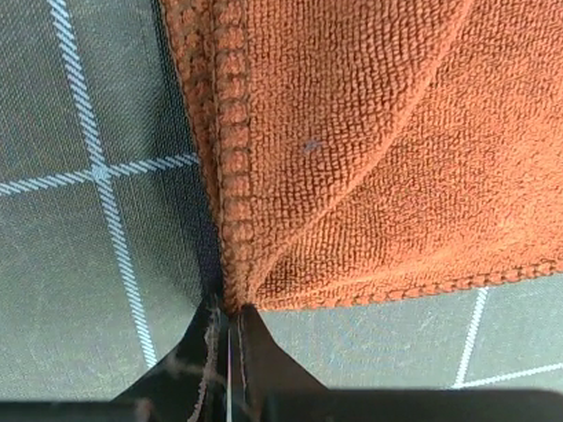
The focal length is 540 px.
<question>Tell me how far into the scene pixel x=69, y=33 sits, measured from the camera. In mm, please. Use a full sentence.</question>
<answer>The range from the camera to pixel x=69, y=33 is 103 mm.</answer>
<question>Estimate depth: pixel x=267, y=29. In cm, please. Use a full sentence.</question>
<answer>Relative to the camera, pixel x=267, y=29 sits at a depth of 11.3 cm.</answer>
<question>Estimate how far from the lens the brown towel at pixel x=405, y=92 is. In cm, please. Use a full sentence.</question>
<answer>The brown towel at pixel x=405, y=92 sits 11.8 cm from the camera.</answer>
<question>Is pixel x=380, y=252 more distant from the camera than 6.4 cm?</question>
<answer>Yes</answer>
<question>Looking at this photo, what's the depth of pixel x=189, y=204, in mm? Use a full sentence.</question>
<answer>In camera coordinates, pixel x=189, y=204 has a depth of 130 mm.</answer>
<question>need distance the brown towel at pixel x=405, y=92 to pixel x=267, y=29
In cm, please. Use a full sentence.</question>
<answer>A string stretched from the brown towel at pixel x=405, y=92 to pixel x=267, y=29 would measure 3.2 cm.</answer>
